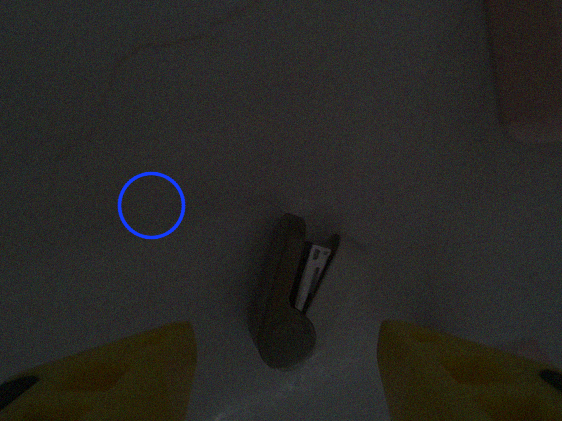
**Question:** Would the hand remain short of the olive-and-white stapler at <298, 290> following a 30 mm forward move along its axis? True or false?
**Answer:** true

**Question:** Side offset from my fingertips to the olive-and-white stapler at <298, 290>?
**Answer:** 6 mm to the right

